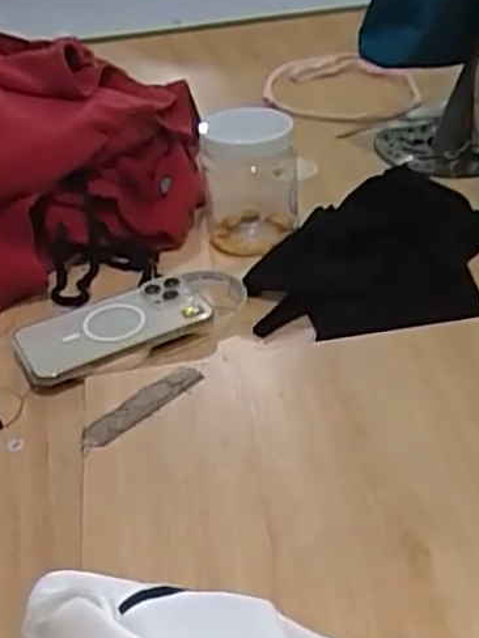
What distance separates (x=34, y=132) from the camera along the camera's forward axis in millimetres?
750

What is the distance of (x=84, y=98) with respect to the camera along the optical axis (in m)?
0.79

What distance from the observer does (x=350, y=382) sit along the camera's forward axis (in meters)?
0.55

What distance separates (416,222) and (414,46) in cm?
23.0

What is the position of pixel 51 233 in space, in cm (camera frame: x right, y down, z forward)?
(-18.2, -8.3, 77.4)

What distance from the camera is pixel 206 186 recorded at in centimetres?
84.3

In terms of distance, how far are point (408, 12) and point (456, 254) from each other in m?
0.30

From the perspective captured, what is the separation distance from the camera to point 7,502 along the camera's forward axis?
54.0 cm

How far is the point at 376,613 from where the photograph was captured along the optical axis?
1.364ft

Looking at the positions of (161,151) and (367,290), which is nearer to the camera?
(367,290)

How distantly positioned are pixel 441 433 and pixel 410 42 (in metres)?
0.49

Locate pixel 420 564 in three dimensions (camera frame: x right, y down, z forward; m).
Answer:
(0.104, 0.140, 0.437)

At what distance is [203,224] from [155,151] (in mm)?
91

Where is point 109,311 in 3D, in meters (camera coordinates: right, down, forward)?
(-0.113, -0.006, 0.690)

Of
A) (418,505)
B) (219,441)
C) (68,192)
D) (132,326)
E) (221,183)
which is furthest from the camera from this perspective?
(221,183)

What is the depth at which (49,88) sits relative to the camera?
2.591 ft

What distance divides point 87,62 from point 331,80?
0.50 meters

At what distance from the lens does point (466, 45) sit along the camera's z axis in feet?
2.82

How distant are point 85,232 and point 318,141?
354mm

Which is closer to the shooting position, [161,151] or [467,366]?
[467,366]

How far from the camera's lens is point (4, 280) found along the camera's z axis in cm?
72.5

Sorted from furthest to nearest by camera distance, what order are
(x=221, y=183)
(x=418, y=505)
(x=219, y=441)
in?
(x=221, y=183)
(x=219, y=441)
(x=418, y=505)

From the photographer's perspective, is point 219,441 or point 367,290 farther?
point 367,290
